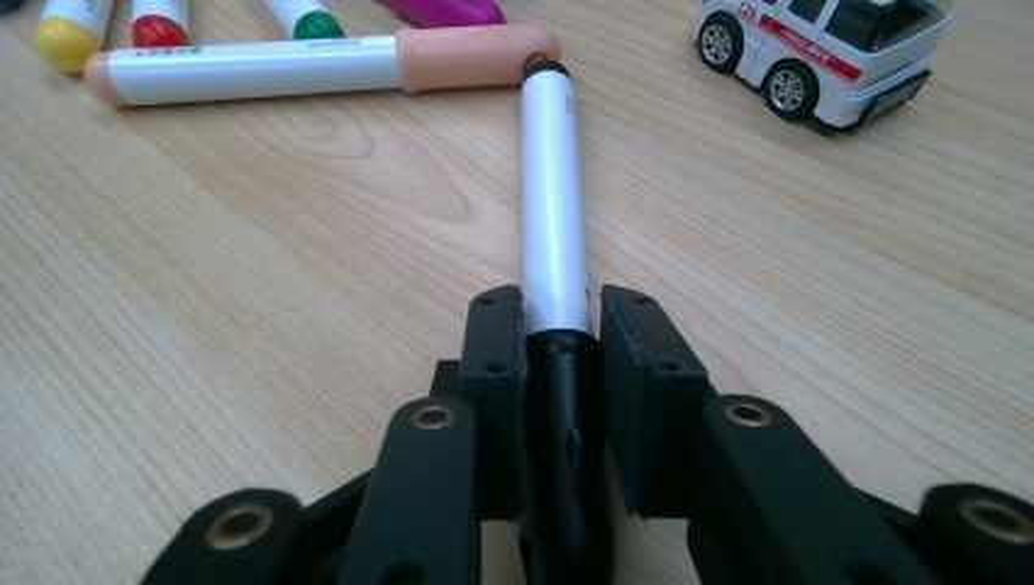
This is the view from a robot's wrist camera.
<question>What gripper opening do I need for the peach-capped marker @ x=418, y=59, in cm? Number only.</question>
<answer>1.4</answer>
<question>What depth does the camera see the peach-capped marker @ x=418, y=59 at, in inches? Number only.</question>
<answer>5.8</answer>
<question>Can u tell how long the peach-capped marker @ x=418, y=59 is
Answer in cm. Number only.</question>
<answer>13.4</answer>
